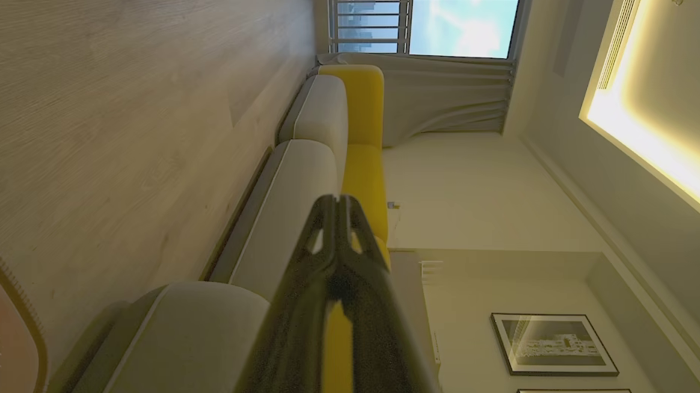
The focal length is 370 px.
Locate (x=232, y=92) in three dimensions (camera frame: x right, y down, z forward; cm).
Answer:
(-45.6, -40.5, 137.6)

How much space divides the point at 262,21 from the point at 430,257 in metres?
1.84

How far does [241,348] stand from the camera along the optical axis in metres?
0.63

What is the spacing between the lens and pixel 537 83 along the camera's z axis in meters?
3.78

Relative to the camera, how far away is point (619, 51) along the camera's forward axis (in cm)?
292.7

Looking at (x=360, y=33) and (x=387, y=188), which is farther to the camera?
(x=360, y=33)

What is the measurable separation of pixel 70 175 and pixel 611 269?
3039 millimetres

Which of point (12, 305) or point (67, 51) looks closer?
point (12, 305)

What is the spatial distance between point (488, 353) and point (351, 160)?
1.61m

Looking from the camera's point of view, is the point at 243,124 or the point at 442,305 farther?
the point at 442,305

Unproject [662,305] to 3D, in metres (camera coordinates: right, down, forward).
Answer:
(1.932, 0.678, 2.277)

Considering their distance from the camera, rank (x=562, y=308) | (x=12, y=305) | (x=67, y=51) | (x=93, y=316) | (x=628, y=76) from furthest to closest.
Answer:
(x=628, y=76) > (x=562, y=308) > (x=93, y=316) > (x=67, y=51) > (x=12, y=305)

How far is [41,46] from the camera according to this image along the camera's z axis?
528 millimetres

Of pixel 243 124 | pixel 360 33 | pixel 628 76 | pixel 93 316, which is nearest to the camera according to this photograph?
pixel 93 316

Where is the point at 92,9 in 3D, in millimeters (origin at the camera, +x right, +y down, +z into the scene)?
(-478, -345, 625)

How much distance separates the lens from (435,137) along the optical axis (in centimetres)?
404.6

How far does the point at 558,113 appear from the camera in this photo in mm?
3603

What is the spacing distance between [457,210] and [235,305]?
2.48 m

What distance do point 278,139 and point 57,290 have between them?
156.4 cm

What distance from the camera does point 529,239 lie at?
2.69 m

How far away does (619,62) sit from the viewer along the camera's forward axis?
2.97m

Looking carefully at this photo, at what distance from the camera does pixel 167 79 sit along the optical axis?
902mm

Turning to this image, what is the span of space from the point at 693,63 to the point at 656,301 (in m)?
1.63
